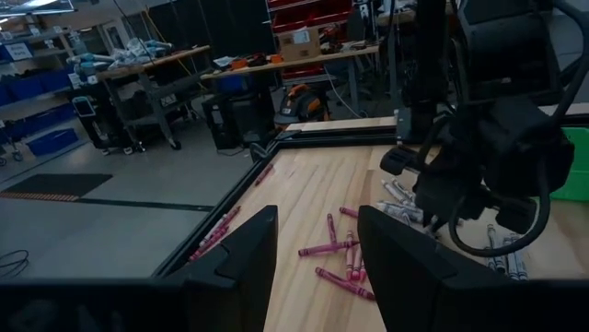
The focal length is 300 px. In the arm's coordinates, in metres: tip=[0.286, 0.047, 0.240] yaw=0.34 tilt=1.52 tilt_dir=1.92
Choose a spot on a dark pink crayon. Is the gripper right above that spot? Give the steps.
Dark pink crayon: pixel (329, 217)
Going straight down, the gripper lands: below the image
Gap right in the image ≈ 0.007 m
Gap up in the image ≈ 0.337 m
Image right, in the arm's axes = (cos(yaw), sin(yaw)) = (cos(0.34), sin(0.34)) = (0.943, 0.333)
Image up, in the arm's axes = (-sin(yaw), cos(yaw)) = (-0.333, 0.943)
Move = gap right * image right + gap up * image up = 0.007 * (0.943, 0.333) + 0.337 * (-0.333, 0.943) = (-0.106, 0.320) m
Goal = tip + move = (0.286, 0.047) + (-0.106, 0.320) = (0.180, 0.367) m
Distance to move = sqrt((-0.106)^2 + 0.320^2) = 0.337 m
Lined up (within 0.02 m)? 0.337 >= 0.02, so no
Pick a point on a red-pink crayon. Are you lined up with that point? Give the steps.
Red-pink crayon: pixel (326, 275)
Going straight down, the gripper lands: below the image
Gap right in the image ≈ -0.012 m
Gap up in the image ≈ 0.215 m
Image right, in the arm's axes = (cos(yaw), sin(yaw)) = (cos(0.34), sin(0.34)) = (0.943, 0.333)
Image up, in the arm's axes = (-sin(yaw), cos(yaw)) = (-0.333, 0.943)
Move = gap right * image right + gap up * image up = -0.012 * (0.943, 0.333) + 0.215 * (-0.333, 0.943) = (-0.083, 0.199) m
Goal = tip + move = (0.286, 0.047) + (-0.083, 0.199) = (0.203, 0.246) m
Distance to move = sqrt((-0.083)^2 + 0.199^2) = 0.216 m
Lined up (within 0.02 m)? 0.216 >= 0.02, so no
